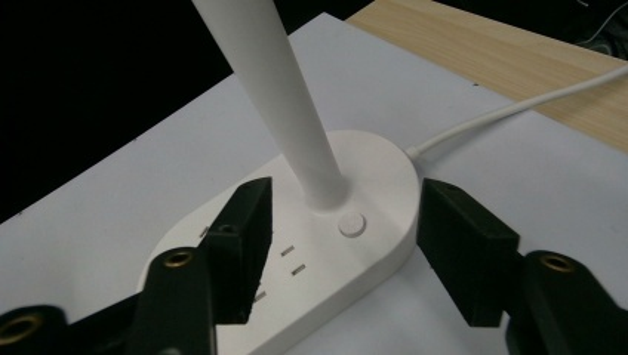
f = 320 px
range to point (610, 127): 20.6 centimetres
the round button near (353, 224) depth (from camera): 17.2 centimetres
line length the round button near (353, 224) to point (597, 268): 12.0 centimetres
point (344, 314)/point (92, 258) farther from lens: point (92, 258)
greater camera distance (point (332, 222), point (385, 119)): point (385, 119)
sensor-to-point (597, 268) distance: 15.5 centimetres
